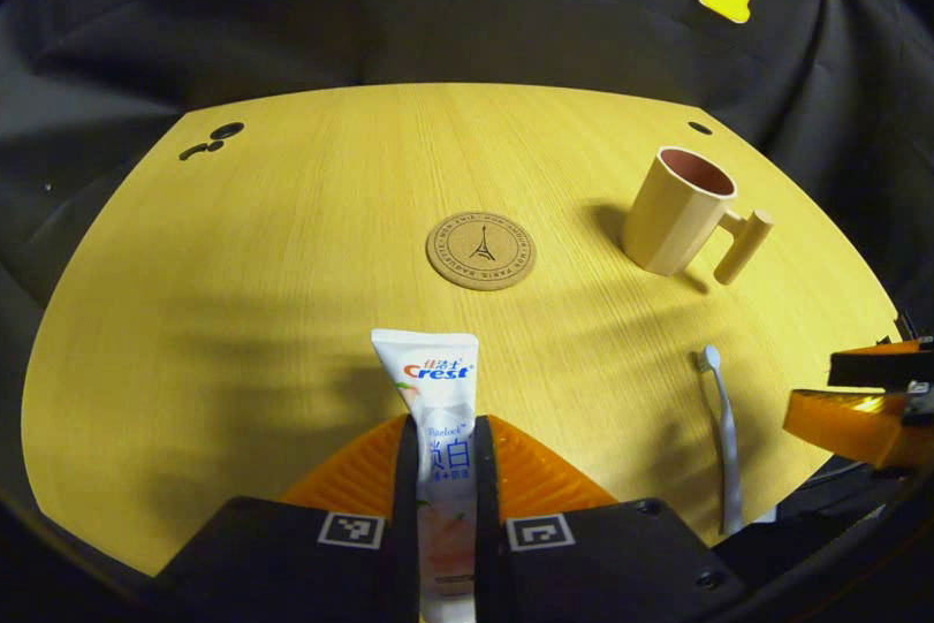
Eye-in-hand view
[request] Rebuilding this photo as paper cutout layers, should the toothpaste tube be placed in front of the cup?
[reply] yes
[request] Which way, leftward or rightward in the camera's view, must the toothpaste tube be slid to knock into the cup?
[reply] rightward
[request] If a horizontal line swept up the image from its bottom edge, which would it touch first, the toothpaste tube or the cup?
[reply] the toothpaste tube
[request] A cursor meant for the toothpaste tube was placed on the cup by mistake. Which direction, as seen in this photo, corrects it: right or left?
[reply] left
